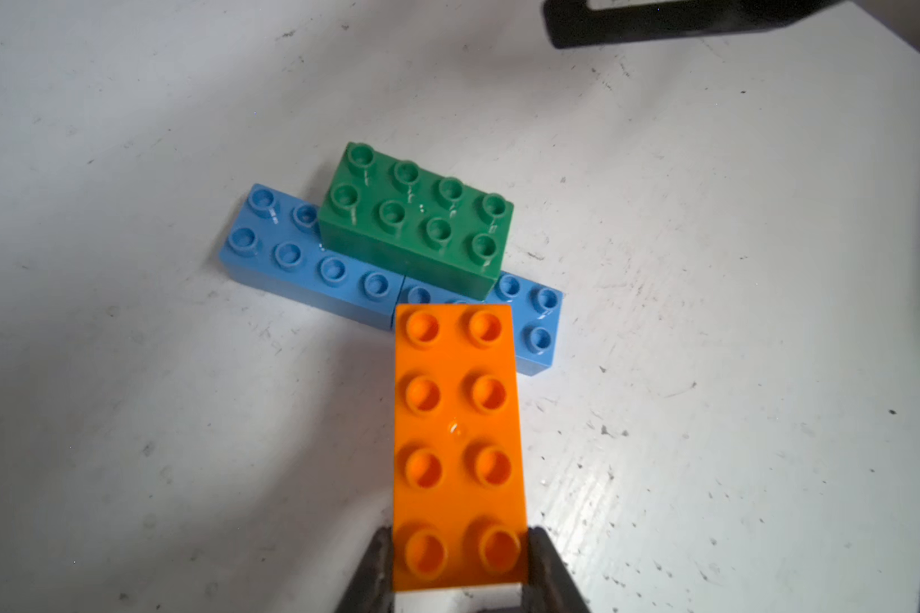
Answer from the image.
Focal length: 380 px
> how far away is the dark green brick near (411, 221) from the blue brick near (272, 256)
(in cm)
5.3 centimeters
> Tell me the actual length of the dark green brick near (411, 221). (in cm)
6.2 centimeters
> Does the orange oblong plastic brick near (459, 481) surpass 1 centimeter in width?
yep
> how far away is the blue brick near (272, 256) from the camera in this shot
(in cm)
13.8 centimeters
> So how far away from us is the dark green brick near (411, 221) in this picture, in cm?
13.2 centimeters
